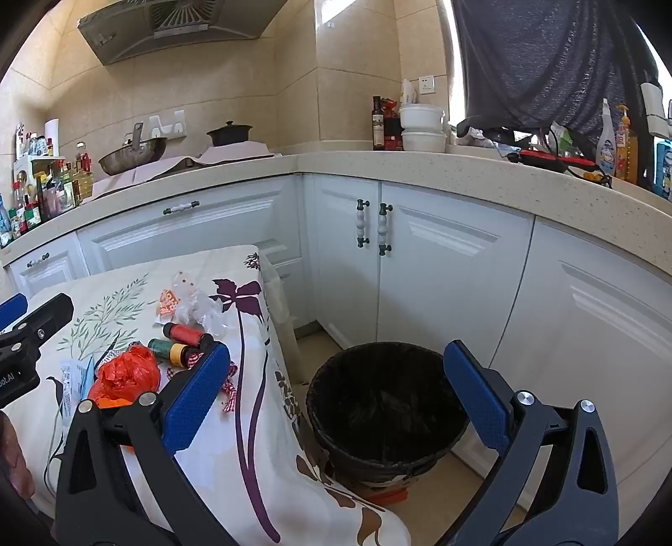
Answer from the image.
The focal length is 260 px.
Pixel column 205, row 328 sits 257 millimetres from the camera.
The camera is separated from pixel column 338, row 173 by 641 millimetres.
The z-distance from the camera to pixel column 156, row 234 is 660 millimetres.
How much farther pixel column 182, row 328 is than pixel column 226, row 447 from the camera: 97 millimetres.
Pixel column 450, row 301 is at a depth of 467 millimetres.
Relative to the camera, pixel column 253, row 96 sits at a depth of 1104 millimetres.
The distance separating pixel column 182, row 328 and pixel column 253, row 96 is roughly 1342 millimetres.
